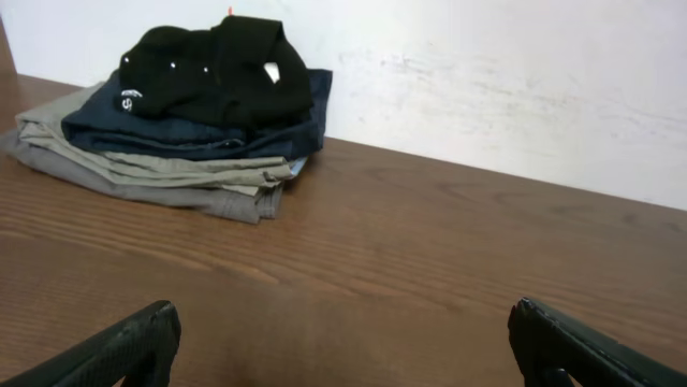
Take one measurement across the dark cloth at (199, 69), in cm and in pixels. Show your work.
Physical span ≈ 21.8 cm
Edges: (120, 64), (307, 76)
Apparent span = √((307 - 120)² + (76 - 64)²) = 187 px
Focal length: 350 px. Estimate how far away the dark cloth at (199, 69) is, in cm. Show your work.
Distance from the camera = focal length · physical span / apparent span = 350 · 21.8 / 187 = 40.8 cm
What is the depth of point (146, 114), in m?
0.362
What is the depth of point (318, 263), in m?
0.345
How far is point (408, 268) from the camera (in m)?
0.365
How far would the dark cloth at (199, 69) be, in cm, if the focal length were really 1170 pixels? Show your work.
Distance from the camera = focal length · physical span / apparent span = 1170 · 21.8 / 187 = 136.4 cm
